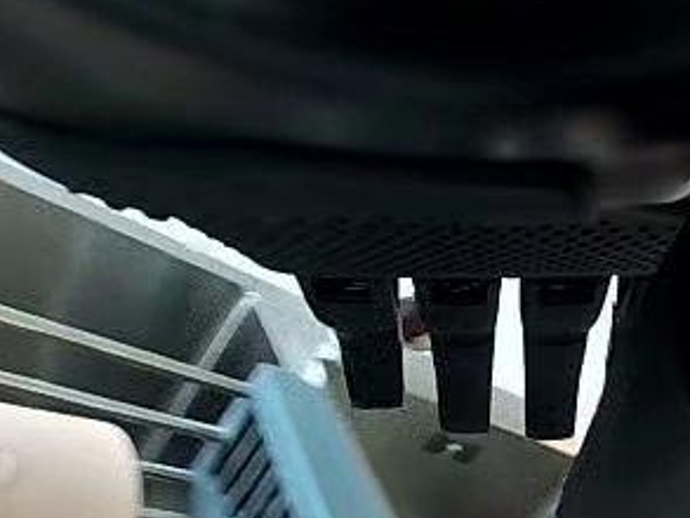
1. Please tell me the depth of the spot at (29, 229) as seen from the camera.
~417 millimeters
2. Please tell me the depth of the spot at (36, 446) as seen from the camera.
~262 millimeters
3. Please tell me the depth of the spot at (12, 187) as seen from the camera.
~412 millimeters
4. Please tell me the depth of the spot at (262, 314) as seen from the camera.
~474 millimeters
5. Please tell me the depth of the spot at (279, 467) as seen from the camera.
~378 millimeters
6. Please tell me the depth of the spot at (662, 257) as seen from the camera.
~81 millimeters
